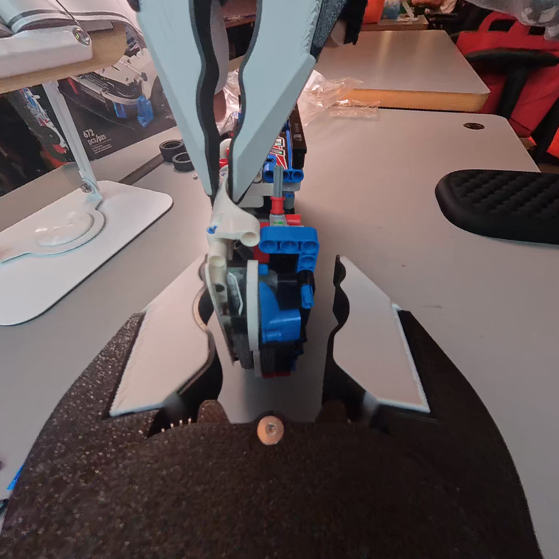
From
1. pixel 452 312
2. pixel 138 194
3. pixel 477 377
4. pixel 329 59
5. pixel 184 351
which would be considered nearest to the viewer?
pixel 184 351

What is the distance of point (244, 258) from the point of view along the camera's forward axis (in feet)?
0.344

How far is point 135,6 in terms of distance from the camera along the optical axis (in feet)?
0.261

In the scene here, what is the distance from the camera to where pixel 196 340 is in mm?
78

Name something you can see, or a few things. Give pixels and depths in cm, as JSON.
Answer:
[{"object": "grey table", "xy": [408, 272], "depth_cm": 23.4}, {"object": "set box", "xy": [100, 121], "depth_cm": 41.2}]

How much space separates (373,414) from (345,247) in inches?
8.45

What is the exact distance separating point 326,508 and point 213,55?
14.1 centimetres

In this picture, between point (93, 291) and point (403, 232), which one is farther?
point (403, 232)

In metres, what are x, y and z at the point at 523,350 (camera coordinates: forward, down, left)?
(0.179, 0.054, -0.186)

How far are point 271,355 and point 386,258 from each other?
189 mm

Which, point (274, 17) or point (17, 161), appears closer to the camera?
point (274, 17)

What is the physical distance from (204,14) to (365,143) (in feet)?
1.365

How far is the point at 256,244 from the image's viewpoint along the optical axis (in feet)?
0.292

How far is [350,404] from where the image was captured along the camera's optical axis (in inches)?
2.76

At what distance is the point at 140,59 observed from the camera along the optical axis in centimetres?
42.1

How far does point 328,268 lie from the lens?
241 mm

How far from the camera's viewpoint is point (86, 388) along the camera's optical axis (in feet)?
0.209

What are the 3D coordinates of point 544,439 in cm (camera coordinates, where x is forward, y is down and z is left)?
(14.4, 9.8, -16.3)
